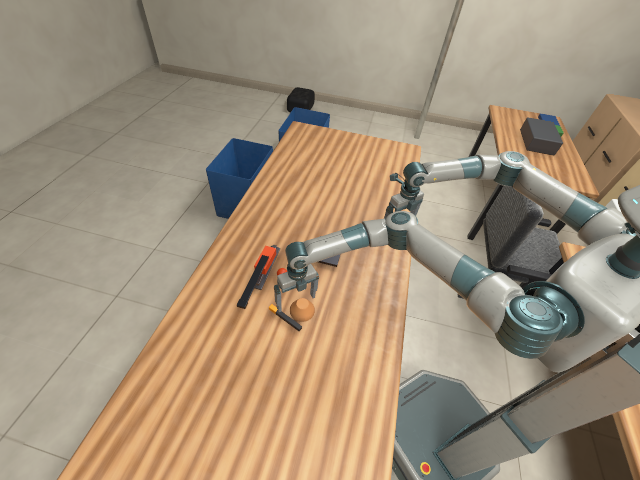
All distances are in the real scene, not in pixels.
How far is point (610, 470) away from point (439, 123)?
3.791m

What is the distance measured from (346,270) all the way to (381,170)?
88.4 centimetres

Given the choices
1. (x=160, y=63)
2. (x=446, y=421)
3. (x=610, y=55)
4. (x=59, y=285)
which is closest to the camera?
(x=446, y=421)

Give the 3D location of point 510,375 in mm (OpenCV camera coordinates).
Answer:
(1237, 880, 2109)

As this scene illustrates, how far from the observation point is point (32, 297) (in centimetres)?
225.0

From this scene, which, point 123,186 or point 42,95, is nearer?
point 123,186

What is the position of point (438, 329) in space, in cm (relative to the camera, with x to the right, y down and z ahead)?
(83.7, 63.2, 229.5)

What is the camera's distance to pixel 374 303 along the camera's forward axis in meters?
1.473

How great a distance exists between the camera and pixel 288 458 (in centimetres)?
106.0

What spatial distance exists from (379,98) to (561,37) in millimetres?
2020

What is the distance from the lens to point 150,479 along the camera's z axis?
3.281ft

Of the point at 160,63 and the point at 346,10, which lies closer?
the point at 346,10

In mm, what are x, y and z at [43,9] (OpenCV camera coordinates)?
(-2825, -2355, 3320)

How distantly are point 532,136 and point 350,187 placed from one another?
5.410 feet

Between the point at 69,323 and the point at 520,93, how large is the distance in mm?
5032

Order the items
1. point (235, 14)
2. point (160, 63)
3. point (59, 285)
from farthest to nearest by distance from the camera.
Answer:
point (160, 63) → point (235, 14) → point (59, 285)

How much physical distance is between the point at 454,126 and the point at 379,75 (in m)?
1.191

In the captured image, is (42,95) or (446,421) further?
(42,95)

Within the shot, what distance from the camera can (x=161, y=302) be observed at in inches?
90.17

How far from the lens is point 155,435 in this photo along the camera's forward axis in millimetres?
1078

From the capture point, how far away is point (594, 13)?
10.734 feet

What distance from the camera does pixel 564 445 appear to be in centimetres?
185.8

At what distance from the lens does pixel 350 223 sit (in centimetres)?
180.7
